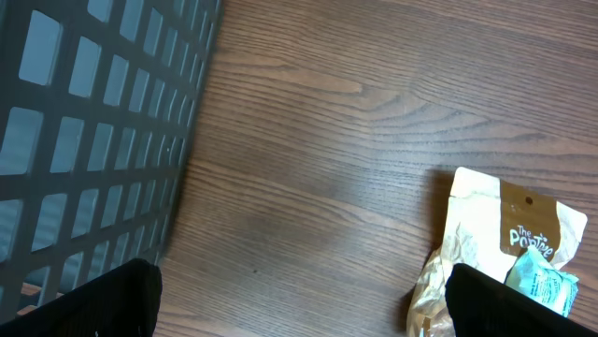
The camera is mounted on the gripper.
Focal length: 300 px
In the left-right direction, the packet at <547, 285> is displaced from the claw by 19.5 centimeters to the right.
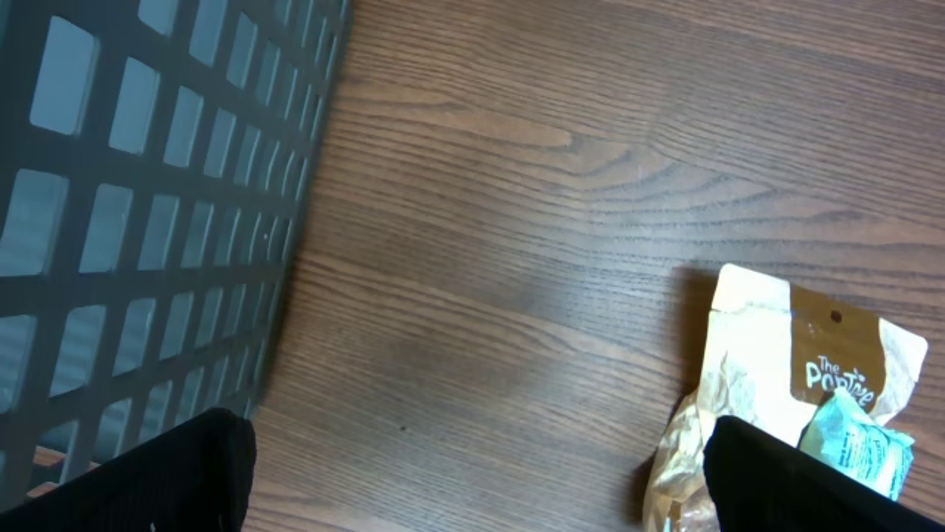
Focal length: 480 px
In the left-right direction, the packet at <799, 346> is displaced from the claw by 17.6 centimeters to the right.
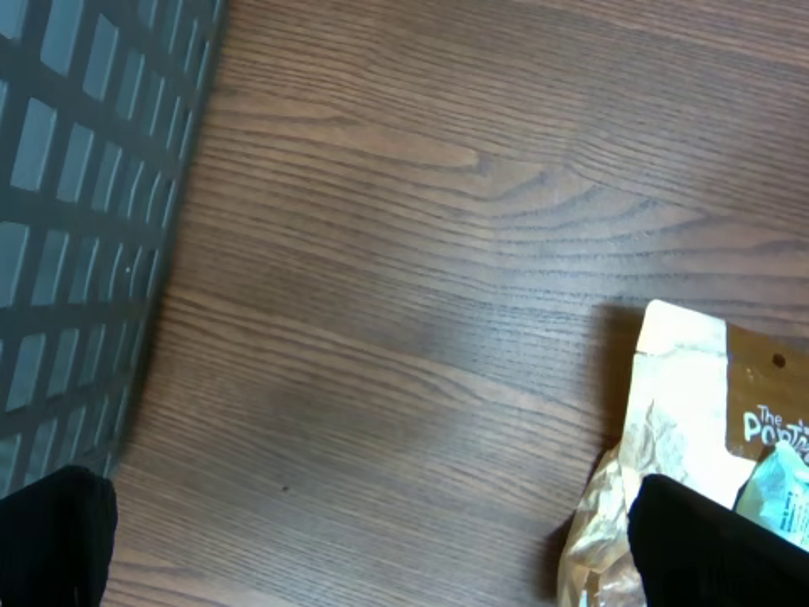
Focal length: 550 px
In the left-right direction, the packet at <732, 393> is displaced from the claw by 17.6 centimeters to the right.
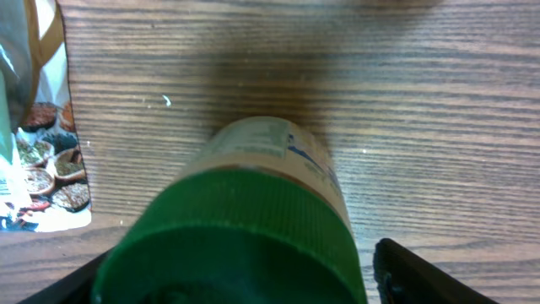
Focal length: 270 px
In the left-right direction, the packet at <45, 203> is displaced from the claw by 11.7 centimeters to the left.
